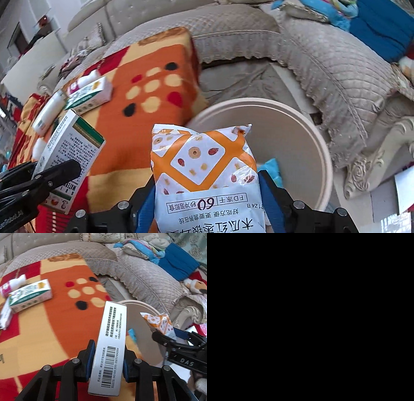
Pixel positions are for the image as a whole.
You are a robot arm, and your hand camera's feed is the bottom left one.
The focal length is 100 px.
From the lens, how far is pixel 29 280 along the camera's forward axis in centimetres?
30.0

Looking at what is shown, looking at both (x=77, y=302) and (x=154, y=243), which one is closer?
(x=77, y=302)

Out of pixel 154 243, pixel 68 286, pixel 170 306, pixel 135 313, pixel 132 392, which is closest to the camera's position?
pixel 132 392

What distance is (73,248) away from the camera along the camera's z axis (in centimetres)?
90.2

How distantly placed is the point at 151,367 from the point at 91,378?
5.5 centimetres

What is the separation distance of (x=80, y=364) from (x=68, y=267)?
0.417 m

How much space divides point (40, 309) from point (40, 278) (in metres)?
0.182

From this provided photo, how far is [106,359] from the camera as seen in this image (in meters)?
0.084

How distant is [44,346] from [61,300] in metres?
0.136

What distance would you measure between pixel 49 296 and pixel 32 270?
0.286m

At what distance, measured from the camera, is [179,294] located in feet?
2.076

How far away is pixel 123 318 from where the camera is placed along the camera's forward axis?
113 mm

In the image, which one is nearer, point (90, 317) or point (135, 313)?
point (90, 317)

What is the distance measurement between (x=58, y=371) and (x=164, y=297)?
834 mm

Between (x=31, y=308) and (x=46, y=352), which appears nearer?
(x=46, y=352)

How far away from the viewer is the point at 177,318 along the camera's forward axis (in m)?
0.618

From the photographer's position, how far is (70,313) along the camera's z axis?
0.781ft

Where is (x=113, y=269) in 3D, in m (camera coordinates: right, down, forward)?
(0.133, -0.621, 1.174)

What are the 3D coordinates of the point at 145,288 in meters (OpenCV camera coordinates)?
(0.397, -0.273, 0.839)

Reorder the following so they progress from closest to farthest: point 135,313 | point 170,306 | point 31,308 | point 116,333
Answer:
point 116,333 < point 31,308 < point 135,313 < point 170,306

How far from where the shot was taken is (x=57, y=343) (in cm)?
19.0

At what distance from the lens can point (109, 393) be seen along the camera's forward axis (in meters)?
0.066

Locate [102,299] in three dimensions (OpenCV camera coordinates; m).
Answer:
(-0.002, -0.050, 0.282)
